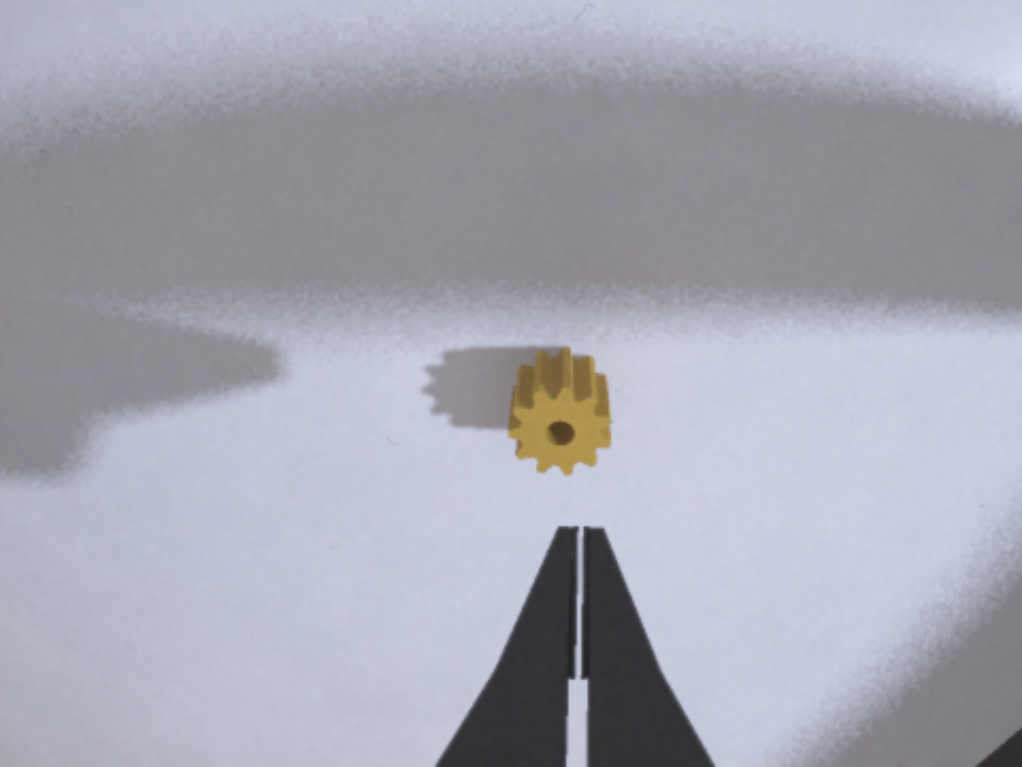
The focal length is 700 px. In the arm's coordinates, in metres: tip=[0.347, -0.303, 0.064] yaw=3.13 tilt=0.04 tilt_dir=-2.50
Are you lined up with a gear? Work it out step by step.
Gear: at (561, 405)
Where the gripper would land: (576, 403)
Error right in the image ≈ -0.003 m
Error up in the image ≈ -0.001 m
Image right, in the arm's axes = (cos(yaw), sin(yaw)) = (cos(3.13), sin(3.13)) = (-1.000, 0.012)
Image up, in the arm's axes = (-sin(yaw), cos(yaw)) = (-0.012, -1.000)
Move = error right * image right + error up * image up = -0.003 * (-1.000, 0.012) + (-0.001) * (-0.012, -1.000) = (0.003, 0.001) m
Goal = tip + move = (0.347, -0.303) + (0.003, 0.001) = (0.350, -0.302) m
Distance to move = sqrt(0.003^2 + 0.001^2) = 0.003 m
Lined up (within 0.02 m)? 0.003 < 0.02, so yes
